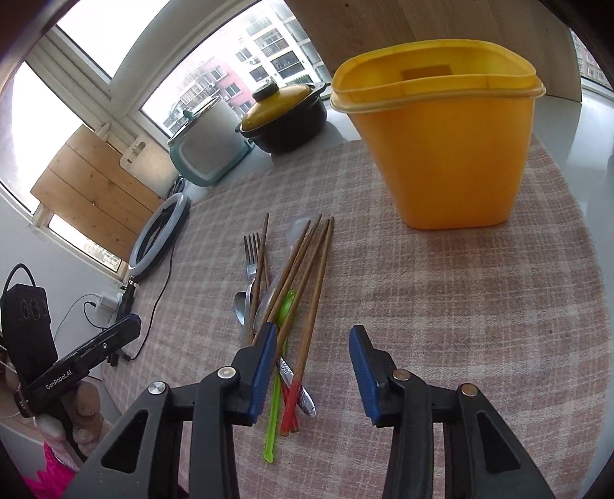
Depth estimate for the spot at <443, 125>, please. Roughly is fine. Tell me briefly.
Maybe 9 cm.
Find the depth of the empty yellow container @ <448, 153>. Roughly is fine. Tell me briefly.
It's 11 cm away.
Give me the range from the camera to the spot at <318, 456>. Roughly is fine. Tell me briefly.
It's about 15 cm away.
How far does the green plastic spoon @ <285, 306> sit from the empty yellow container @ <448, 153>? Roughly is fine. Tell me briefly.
Around 19 cm.
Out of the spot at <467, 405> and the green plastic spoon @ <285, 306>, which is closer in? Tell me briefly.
The spot at <467, 405>, by the look of it.
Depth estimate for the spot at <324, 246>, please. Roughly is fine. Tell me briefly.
Roughly 24 cm from the viewpoint.
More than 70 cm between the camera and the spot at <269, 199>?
no
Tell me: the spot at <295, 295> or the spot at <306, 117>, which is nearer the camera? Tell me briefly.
Looks like the spot at <295, 295>.
